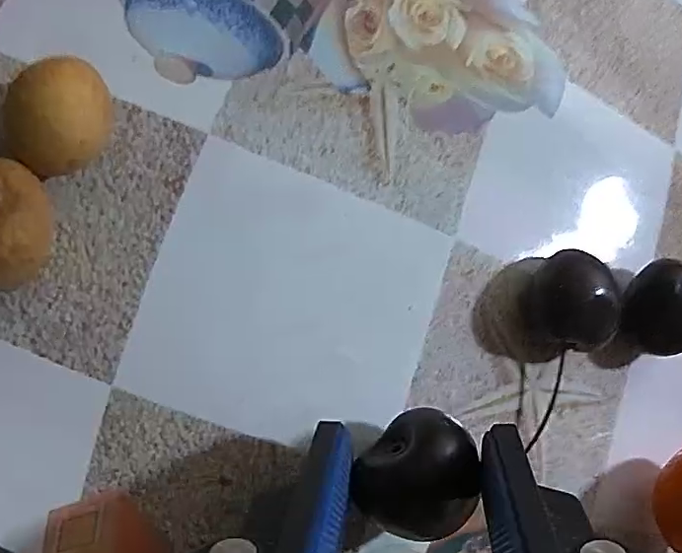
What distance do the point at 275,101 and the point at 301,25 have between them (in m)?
0.022

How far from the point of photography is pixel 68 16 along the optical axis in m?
0.130

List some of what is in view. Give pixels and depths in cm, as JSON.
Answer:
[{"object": "dark plum", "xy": [415, 474], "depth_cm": 11.7}, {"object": "checked tablecloth", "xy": [299, 217], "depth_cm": 14.2}]

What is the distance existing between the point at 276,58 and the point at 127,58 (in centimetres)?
3.7

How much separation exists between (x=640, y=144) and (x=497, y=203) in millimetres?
59

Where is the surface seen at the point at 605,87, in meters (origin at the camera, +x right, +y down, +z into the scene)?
(0.082, -0.060, 0.171)

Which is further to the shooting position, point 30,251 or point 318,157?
point 318,157

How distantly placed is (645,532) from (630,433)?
3.5 centimetres

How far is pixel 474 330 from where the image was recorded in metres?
0.150

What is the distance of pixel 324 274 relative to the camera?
5.58 inches

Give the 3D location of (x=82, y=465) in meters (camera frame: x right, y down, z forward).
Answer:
(-0.058, 0.041, 0.121)

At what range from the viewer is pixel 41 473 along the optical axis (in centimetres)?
11.8

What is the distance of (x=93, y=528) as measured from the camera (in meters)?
0.120

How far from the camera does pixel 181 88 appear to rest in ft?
0.449

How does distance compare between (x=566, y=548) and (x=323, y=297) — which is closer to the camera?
(x=566, y=548)

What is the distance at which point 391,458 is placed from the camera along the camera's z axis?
120mm

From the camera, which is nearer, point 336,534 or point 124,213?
point 336,534

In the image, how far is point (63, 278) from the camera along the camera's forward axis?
125 millimetres
